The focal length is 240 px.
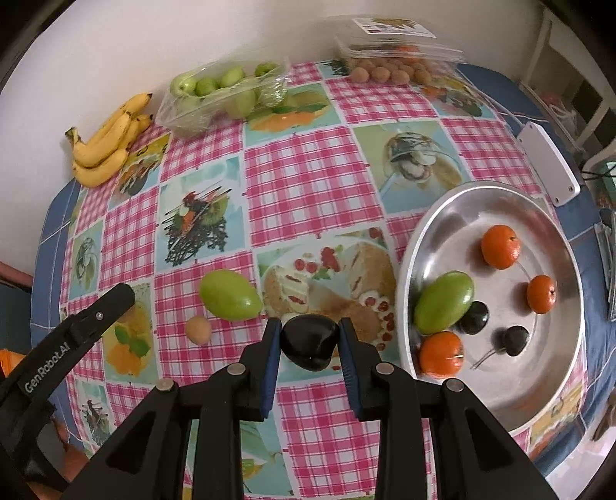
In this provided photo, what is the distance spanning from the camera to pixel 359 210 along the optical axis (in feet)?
0.677

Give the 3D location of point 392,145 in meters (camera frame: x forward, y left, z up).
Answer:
(0.219, -0.093, 0.127)

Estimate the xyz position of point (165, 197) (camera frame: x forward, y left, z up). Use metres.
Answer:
(0.248, 0.175, 0.082)

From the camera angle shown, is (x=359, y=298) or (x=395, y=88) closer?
(x=359, y=298)

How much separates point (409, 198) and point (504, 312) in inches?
5.72

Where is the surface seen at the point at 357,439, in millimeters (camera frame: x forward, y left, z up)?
(154, -42, -145)

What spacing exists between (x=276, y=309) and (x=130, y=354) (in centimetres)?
19.0

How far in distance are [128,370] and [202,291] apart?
0.537ft

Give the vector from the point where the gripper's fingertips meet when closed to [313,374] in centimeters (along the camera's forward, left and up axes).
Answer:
(4.7, -0.4, -5.2)

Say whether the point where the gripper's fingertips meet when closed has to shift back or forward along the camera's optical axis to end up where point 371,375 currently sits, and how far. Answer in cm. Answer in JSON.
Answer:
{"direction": "back", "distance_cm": 5.5}

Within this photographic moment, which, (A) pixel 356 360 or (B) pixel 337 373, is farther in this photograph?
(B) pixel 337 373

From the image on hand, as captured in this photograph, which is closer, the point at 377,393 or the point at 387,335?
the point at 377,393

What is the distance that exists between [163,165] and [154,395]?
312 millimetres

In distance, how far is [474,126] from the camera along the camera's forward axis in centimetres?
21.3

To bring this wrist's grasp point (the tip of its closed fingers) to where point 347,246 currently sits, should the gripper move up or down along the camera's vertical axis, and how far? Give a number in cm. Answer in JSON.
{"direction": "up", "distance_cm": 5.2}

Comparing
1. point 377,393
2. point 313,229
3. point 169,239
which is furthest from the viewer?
point 169,239

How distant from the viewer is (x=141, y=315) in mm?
213

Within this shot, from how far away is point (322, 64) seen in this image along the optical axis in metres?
0.285

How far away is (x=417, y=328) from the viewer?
0.521 feet

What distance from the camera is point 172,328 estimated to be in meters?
0.204

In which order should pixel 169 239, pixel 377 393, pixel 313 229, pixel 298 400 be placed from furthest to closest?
pixel 169 239
pixel 313 229
pixel 298 400
pixel 377 393

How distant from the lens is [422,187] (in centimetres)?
20.4

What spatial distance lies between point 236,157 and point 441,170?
227mm

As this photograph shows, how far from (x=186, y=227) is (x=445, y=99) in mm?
379

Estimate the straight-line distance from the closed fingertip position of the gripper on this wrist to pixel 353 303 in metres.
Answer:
0.068

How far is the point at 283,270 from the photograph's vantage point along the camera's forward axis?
202mm

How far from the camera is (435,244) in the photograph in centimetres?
17.8
